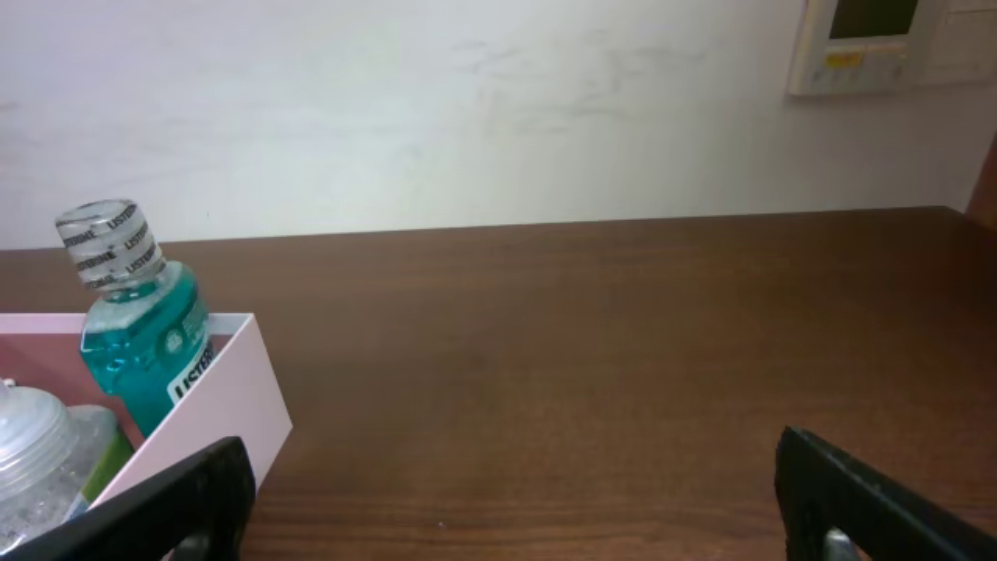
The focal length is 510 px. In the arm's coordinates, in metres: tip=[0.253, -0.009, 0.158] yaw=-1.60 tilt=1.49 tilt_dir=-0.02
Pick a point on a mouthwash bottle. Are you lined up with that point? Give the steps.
Mouthwash bottle: at (147, 351)
Going straight down, the gripper lands: below the picture
Offset right in the picture ≈ -0.158 m
Offset up in the picture ≈ 0.112 m
Picture right, in the arm's axes = (cos(yaw), sin(yaw)) = (cos(-1.60), sin(-1.60)) = (-0.029, -1.000)
Picture up, in the arm's axes = (-sin(yaw), cos(yaw)) = (1.000, -0.029)
Move = offset right × picture right + offset up × picture up = -0.158 × (-0.029, -1.000) + 0.112 × (1.000, -0.029) = (0.117, 0.155) m
Goal = tip + move = (0.253, -0.009) + (0.117, 0.155) = (0.370, 0.146) m
Distance to move = √(0.117² + 0.155²) = 0.194 m
Lined up (within 0.02 m)? 0.194 ≥ 0.02, so no
